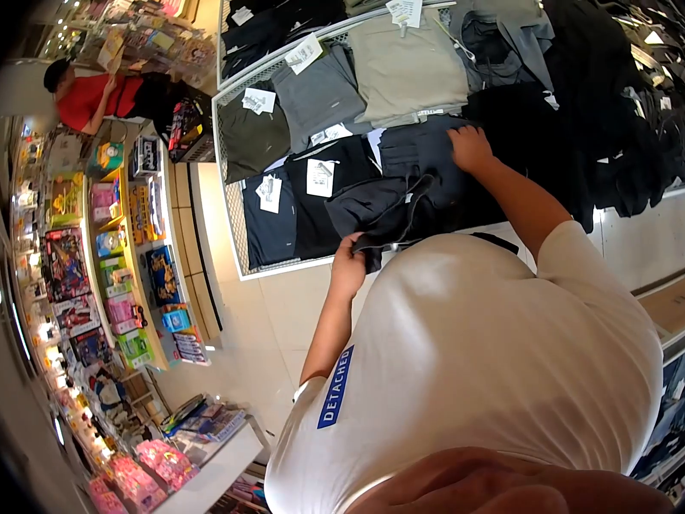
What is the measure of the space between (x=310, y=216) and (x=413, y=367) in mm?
641

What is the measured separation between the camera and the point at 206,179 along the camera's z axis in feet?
5.98

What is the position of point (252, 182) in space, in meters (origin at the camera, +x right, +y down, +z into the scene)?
(-0.331, -0.270, 0.899)

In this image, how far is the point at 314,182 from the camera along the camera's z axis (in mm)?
767

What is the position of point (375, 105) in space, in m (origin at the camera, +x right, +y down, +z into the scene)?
(0.084, -0.409, 0.625)

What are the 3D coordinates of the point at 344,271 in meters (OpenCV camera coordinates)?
(0.004, 0.028, 0.510)

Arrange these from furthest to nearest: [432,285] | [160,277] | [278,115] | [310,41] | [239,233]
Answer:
1. [160,277]
2. [239,233]
3. [278,115]
4. [310,41]
5. [432,285]

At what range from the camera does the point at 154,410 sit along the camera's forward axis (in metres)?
2.70

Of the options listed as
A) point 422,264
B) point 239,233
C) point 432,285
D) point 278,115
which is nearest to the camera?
point 432,285

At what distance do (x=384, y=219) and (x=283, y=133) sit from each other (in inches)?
19.64

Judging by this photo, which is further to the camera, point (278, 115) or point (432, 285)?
point (278, 115)

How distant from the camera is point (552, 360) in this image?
0.15 m

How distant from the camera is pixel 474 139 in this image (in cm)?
50.7

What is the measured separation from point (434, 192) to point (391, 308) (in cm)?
40.9

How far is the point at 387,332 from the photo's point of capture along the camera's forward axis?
1.079 ft

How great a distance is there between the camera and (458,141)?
20.50 inches

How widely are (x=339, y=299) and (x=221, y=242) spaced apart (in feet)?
5.44

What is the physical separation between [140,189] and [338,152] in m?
1.70

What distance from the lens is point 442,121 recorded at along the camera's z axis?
1.957ft

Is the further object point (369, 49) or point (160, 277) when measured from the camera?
point (160, 277)

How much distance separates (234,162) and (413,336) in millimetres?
845

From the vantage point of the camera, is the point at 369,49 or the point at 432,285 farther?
the point at 369,49

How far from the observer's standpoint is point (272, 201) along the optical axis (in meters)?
0.88
